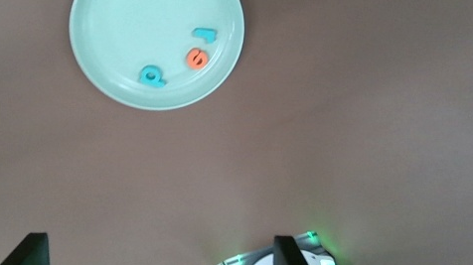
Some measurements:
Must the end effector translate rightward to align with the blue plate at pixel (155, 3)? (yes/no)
No.
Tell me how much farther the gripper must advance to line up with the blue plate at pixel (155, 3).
About 297 millimeters.
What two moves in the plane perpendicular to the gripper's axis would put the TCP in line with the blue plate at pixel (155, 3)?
Left: 26 millimeters, then up: 143 millimeters.
